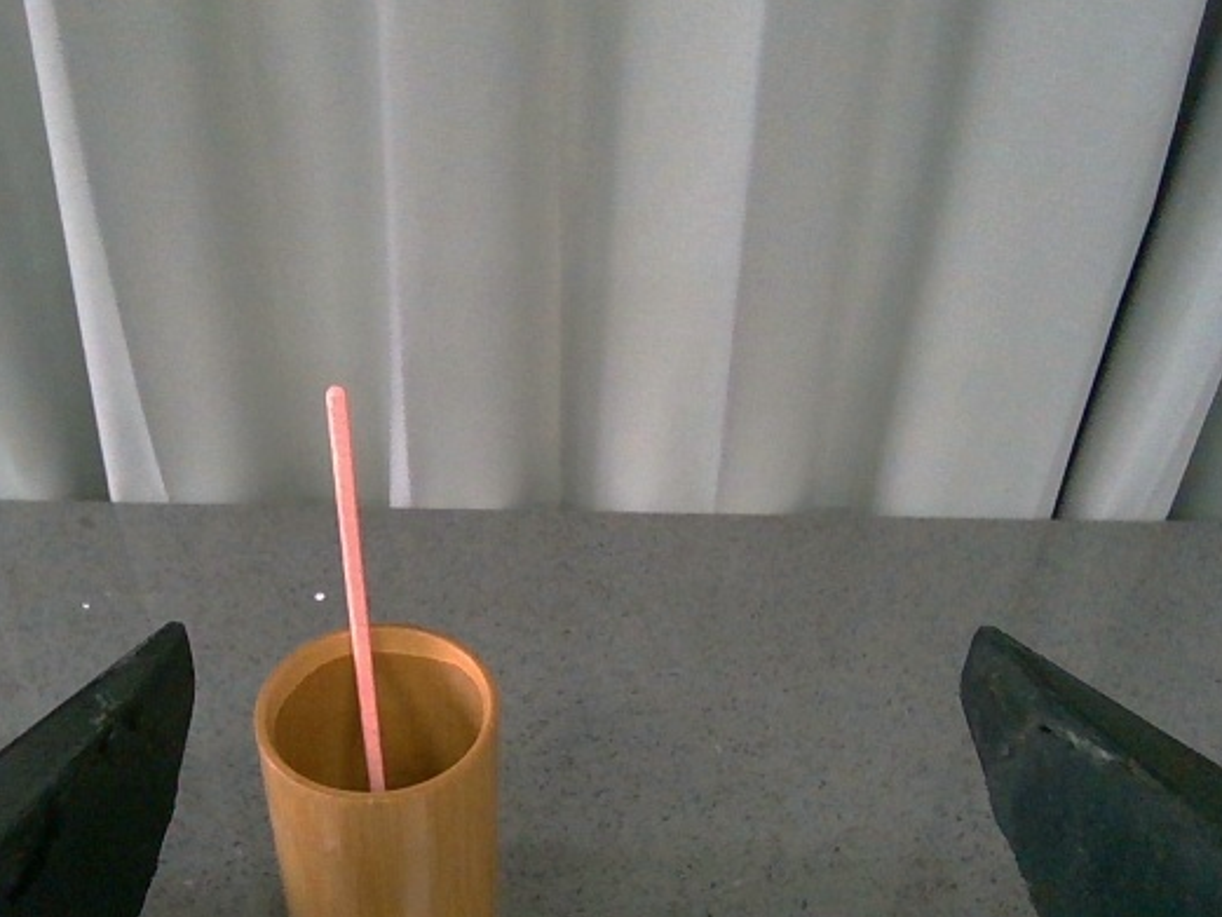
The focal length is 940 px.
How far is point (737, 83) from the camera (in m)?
0.491
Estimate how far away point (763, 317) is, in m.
0.563
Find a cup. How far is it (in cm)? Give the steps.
Position in the image: (385, 873)
Edge pixels: (268, 807), (496, 807)
Span in pixels = 496 - 268 = 228 px
Physical span ≈ 7.5 cm
Distance = focal length * physical span / span in pixels = 940 * 7.5 / 228 = 30.9 cm
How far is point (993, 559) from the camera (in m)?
0.594
